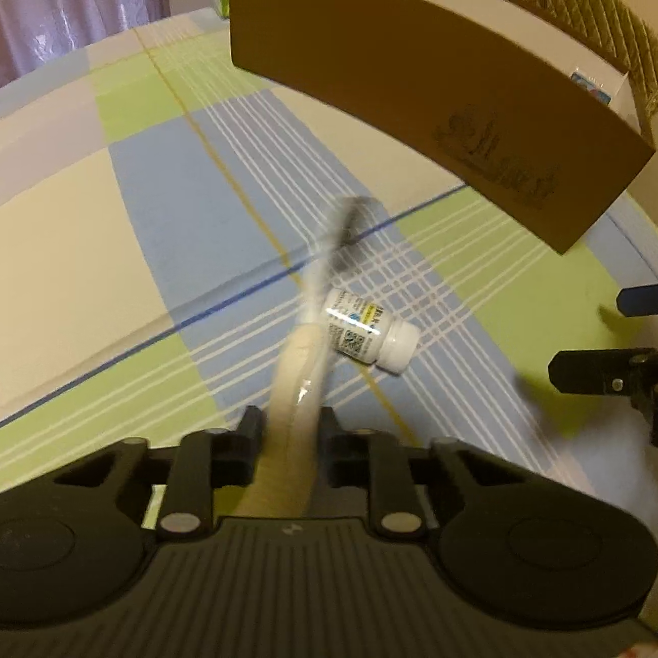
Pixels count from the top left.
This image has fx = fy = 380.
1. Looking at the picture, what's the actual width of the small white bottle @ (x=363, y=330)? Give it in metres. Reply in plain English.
The physical width of the small white bottle @ (x=363, y=330) comes out to 0.027 m.
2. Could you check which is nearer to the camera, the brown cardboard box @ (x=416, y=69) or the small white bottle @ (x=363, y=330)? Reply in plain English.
Of the two, the brown cardboard box @ (x=416, y=69) and the small white bottle @ (x=363, y=330), the one nearest the camera is the small white bottle.
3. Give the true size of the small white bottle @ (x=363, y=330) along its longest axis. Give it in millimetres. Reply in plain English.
Taking its longest dimension, the small white bottle @ (x=363, y=330) measures about 43 mm.
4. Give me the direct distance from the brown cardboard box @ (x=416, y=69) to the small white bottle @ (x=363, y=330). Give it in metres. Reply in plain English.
Straight-line distance, the brown cardboard box @ (x=416, y=69) to the small white bottle @ (x=363, y=330): 0.187 m.
